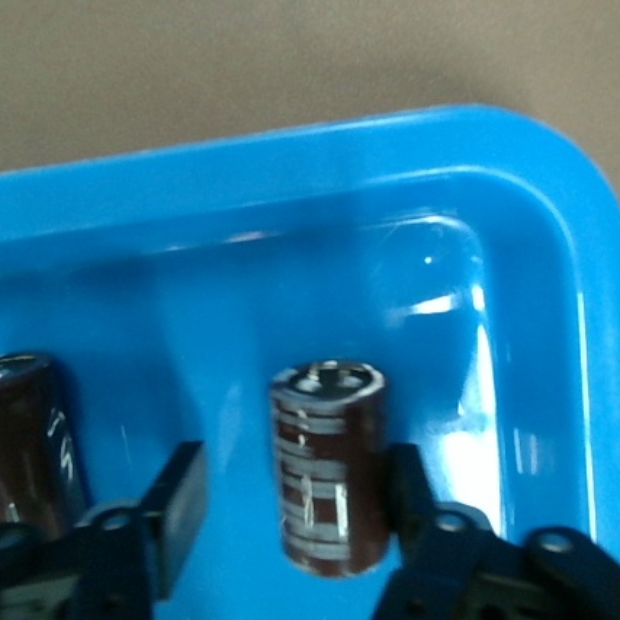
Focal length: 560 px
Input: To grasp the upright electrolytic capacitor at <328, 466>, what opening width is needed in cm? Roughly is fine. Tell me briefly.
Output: 3 centimetres
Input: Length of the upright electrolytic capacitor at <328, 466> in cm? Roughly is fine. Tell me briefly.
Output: I'd guess 5 centimetres.
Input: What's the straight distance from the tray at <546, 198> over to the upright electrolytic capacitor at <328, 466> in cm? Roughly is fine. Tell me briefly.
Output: My estimate is 8 centimetres.
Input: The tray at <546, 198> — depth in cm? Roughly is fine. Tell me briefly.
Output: Close to 12 centimetres.
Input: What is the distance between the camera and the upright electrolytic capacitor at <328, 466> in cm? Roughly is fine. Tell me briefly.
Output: It's 13 centimetres away.
